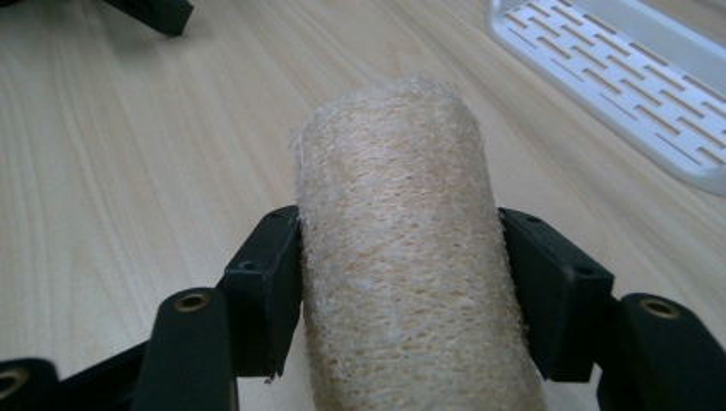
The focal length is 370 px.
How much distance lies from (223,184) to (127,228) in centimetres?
4.3

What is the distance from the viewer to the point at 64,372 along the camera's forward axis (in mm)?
130

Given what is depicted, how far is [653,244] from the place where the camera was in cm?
14.4

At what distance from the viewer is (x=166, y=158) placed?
0.175 meters

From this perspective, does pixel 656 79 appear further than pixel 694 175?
Yes

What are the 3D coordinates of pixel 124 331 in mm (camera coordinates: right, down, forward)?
(-87, 46, 136)

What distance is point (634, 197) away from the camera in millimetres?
155

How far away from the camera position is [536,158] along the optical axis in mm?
167

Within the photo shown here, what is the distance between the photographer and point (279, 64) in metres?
0.205

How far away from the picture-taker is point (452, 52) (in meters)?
0.204

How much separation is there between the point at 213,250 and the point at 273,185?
0.037 m

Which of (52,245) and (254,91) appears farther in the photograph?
(254,91)

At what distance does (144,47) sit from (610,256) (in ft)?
0.860

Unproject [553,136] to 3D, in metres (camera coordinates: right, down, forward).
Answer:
(0.090, -0.033, 0.173)

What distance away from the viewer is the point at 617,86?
18.5 centimetres

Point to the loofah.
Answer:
(411,257)

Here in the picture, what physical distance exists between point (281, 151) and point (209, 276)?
0.212ft

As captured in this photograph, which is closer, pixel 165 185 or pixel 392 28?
pixel 165 185
